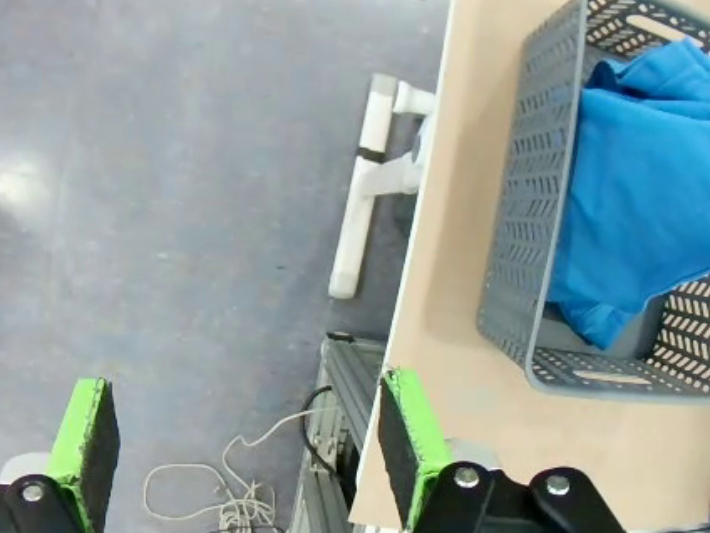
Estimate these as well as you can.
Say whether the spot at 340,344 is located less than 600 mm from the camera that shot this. No.
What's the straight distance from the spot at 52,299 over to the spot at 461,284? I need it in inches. The distance is about 42.6 in.
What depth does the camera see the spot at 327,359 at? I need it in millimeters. Its depth is about 1254 mm.
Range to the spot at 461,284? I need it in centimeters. The depth is 52.1 cm.
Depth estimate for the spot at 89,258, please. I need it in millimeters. Its depth is about 1274 mm.
